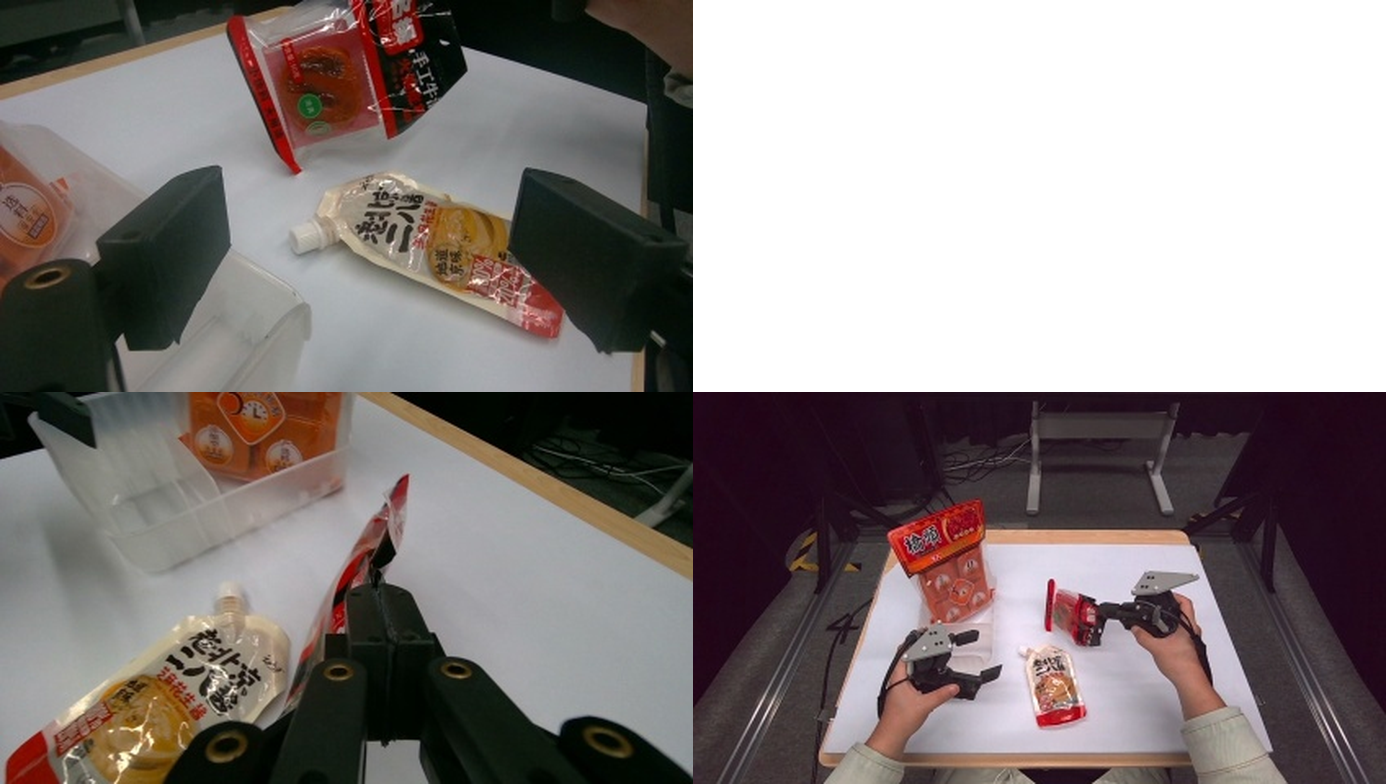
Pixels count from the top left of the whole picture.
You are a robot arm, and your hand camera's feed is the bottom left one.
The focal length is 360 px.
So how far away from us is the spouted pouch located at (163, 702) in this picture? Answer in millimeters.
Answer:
203 mm
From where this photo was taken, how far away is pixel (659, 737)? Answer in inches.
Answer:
8.3 in
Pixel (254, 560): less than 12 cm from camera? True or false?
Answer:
false
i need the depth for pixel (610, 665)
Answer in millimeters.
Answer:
239 mm
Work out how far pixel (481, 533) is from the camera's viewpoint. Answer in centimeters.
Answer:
32.4 cm
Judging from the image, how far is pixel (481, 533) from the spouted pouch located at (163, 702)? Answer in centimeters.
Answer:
28.4 cm
